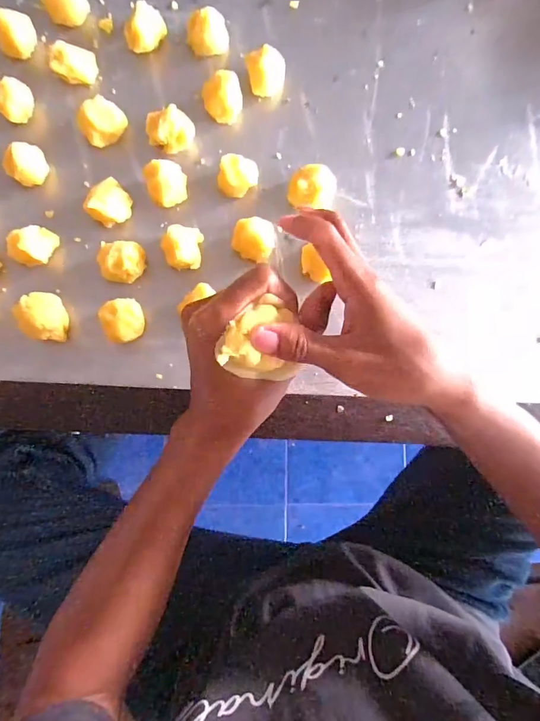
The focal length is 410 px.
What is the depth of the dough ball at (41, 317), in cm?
31.1
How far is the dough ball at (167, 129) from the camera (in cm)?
33.7
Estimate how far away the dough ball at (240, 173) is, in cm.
33.6
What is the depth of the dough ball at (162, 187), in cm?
33.2
